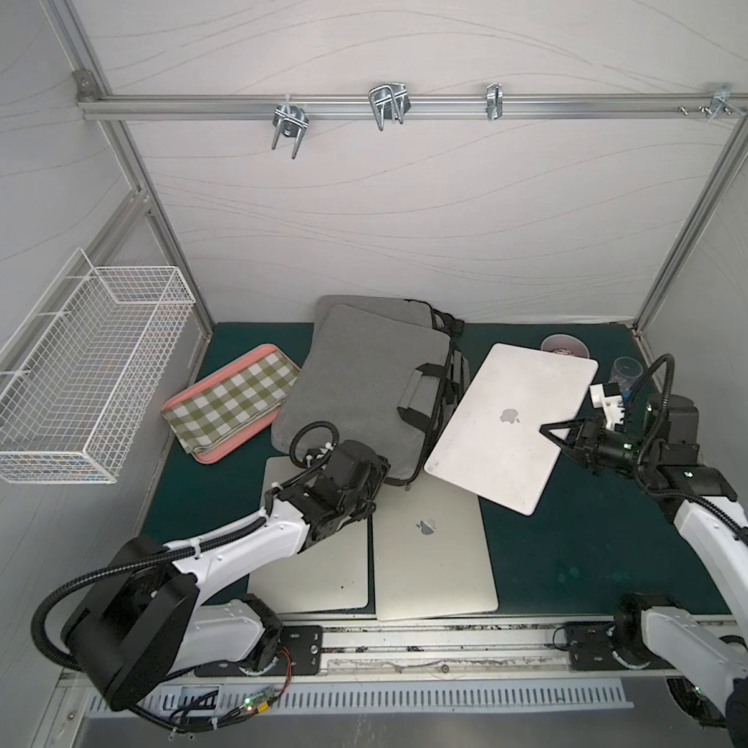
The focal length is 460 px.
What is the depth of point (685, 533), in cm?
55.8
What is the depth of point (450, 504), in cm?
90.6
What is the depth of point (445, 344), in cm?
108.4
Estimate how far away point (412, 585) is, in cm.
81.7
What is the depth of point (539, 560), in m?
0.842
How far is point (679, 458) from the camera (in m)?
0.619
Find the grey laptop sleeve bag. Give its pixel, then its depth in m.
(394, 386), 0.981 m
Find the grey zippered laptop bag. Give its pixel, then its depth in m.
(421, 312), 1.160 m
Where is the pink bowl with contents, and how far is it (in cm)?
(570, 345), 114.3 cm
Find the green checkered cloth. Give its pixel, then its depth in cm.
(206, 418), 104.2 cm
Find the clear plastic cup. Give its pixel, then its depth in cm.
(622, 371), 106.8 cm
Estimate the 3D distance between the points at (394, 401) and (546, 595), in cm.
45.8
